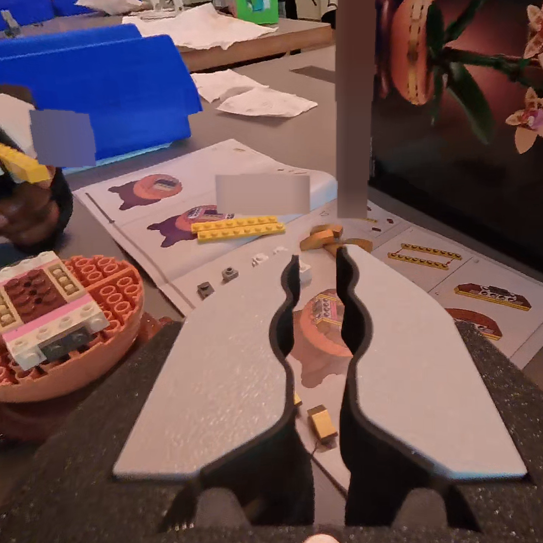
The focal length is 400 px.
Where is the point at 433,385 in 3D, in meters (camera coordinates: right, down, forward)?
(0.032, 0.022, 0.073)

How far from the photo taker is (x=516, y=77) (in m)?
0.202

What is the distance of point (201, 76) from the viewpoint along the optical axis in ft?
2.240

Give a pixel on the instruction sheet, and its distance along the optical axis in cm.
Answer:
(177, 263), 29.0 cm

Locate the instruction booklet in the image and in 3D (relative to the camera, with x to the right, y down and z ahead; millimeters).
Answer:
(518, 304), at (146, 19, 217)

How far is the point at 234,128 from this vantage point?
1.691ft

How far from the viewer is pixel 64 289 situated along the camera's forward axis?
184 millimetres

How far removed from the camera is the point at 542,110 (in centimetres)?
19.7

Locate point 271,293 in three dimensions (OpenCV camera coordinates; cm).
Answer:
(0.1, 0.6, 10.4)

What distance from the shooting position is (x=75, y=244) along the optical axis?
1.111 feet

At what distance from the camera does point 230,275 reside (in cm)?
26.6

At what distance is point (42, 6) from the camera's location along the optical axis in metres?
1.371
